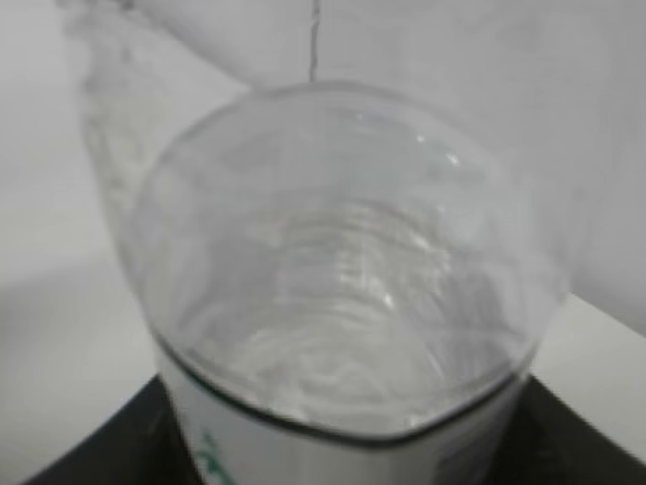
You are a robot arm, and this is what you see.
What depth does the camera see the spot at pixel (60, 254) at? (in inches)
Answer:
13.7 inches
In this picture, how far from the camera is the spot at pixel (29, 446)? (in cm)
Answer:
24.5 centimetres
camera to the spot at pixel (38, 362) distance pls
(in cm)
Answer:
28.1 centimetres
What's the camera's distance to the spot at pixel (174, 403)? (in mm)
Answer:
93 millimetres
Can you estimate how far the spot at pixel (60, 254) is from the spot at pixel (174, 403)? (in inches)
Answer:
11.0 inches
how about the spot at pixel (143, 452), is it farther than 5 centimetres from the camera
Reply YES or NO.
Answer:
YES
